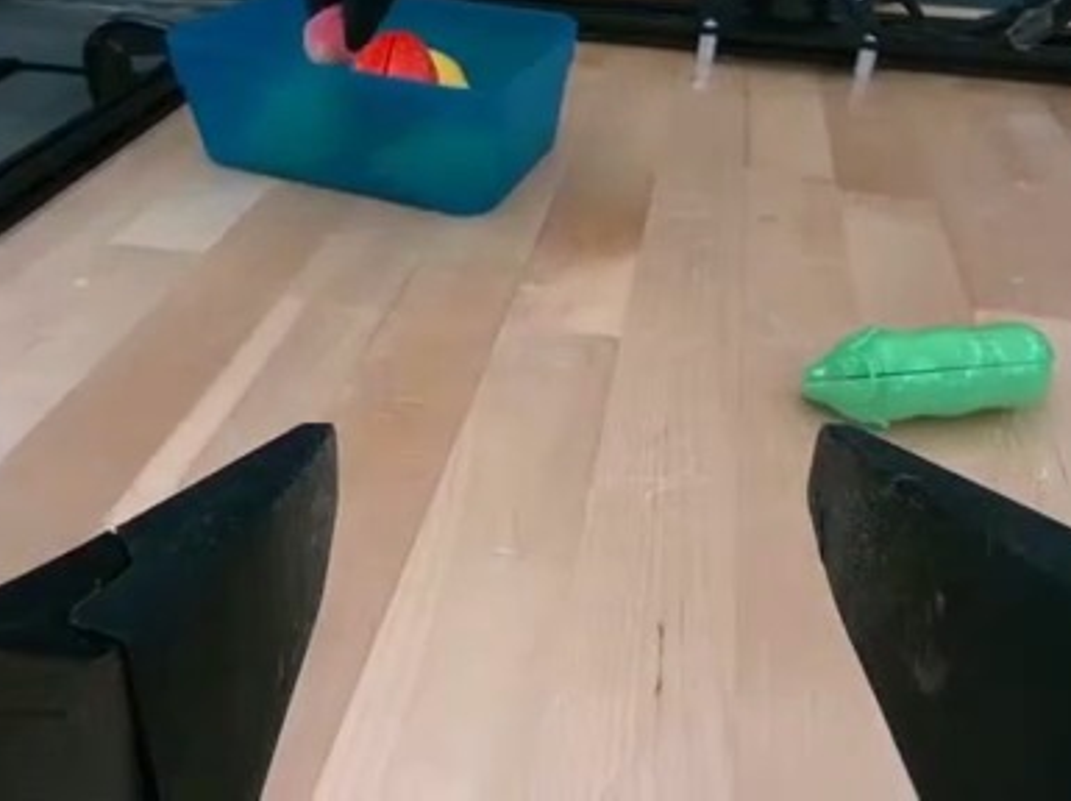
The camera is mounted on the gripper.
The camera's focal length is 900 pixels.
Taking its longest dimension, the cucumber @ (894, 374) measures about 8.3 cm.
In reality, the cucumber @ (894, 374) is 2.9 cm wide.
